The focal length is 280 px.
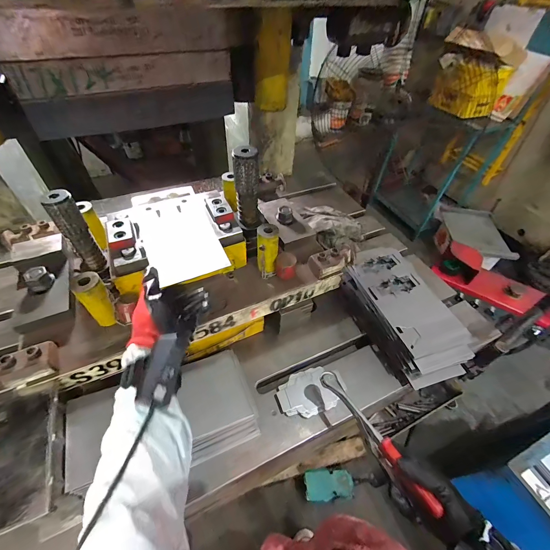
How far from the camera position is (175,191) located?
1.953 ft

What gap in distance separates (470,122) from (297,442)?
248.0 centimetres

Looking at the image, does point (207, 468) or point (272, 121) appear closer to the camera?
point (207, 468)

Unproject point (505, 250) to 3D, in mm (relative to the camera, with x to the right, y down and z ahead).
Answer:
(1800, -192, 2201)

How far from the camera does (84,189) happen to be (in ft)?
6.327

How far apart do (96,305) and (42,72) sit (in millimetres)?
302

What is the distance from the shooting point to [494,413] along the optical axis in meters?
1.554

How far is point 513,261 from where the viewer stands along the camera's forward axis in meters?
2.235

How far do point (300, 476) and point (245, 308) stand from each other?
1.001 m

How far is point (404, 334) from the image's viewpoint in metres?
0.546

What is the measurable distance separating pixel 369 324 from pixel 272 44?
53.0cm

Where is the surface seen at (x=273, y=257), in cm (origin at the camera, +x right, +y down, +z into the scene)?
(-0.3, -3.3, 53.8)

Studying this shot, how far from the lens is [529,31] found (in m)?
1.747

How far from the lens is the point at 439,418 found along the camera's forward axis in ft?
4.995

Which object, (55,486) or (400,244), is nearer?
(55,486)

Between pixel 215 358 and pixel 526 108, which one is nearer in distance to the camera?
pixel 215 358

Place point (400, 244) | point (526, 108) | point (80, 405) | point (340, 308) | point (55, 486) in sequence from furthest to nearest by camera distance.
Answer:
point (526, 108) > point (400, 244) > point (340, 308) > point (80, 405) > point (55, 486)

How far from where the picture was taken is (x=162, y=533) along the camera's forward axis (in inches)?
9.45

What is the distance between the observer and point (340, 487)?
3.553 feet

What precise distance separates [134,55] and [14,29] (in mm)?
94

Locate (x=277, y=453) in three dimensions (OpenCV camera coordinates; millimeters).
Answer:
(5, 304, 479)

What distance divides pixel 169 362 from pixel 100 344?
0.245 meters

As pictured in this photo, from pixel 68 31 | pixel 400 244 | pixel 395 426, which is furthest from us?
pixel 400 244
